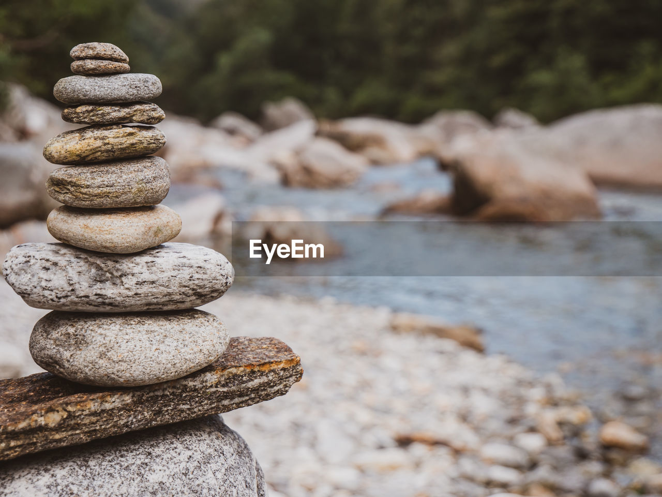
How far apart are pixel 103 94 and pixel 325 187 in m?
14.4

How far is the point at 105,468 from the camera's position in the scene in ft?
7.36

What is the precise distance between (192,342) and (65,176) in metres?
0.79

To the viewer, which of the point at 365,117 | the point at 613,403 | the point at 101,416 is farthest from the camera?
the point at 365,117

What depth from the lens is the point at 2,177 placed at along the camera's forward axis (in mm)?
8695

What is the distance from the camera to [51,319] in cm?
233

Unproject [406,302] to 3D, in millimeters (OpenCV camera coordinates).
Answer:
(930, 668, 7434)

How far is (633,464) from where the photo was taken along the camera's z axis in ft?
12.6

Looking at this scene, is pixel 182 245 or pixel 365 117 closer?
pixel 182 245

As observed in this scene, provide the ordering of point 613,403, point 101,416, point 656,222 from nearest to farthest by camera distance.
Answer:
1. point 101,416
2. point 613,403
3. point 656,222

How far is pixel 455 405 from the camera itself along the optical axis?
4.57m

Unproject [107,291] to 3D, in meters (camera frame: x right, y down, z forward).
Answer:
(-0.83, 0.16, 2.24)

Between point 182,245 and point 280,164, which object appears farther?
point 280,164

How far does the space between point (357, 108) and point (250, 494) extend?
3393 cm

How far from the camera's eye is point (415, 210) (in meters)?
13.2

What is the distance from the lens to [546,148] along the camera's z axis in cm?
1277

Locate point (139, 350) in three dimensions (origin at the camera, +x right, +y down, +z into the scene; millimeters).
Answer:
(-703, 375, 2205)

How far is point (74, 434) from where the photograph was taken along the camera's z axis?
2.15 meters

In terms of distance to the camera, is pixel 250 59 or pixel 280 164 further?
pixel 250 59

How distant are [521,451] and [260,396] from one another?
2.21 metres

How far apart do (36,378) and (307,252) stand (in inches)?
271

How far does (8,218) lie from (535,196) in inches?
362

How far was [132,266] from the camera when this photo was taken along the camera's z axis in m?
2.28
